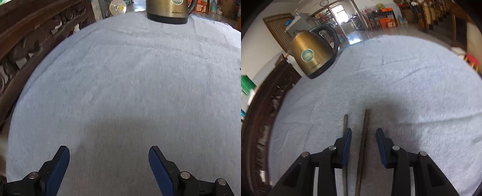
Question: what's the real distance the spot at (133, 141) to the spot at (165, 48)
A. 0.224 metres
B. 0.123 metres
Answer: A

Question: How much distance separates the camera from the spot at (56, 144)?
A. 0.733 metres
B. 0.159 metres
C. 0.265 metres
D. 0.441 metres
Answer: B

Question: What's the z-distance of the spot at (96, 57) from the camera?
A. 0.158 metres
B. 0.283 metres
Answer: B

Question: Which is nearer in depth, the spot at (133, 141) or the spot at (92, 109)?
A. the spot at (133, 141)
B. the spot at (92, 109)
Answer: A

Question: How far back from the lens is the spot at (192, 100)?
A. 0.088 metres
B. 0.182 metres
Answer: B

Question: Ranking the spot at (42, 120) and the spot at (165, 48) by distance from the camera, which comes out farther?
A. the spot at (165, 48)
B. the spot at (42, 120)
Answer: A

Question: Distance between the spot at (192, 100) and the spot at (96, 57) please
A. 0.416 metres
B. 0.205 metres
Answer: B

